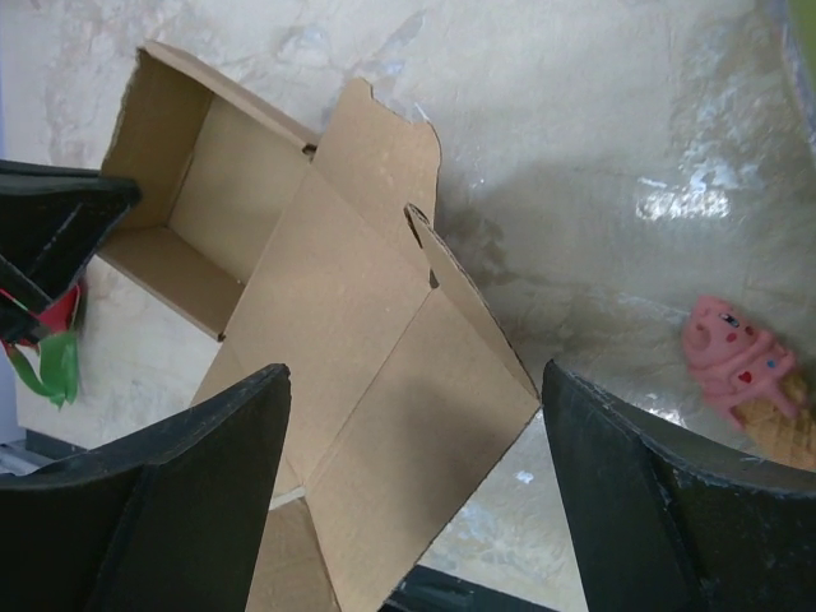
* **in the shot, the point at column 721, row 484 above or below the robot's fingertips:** below
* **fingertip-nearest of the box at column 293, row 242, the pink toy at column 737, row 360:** the box
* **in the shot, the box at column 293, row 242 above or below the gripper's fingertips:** above
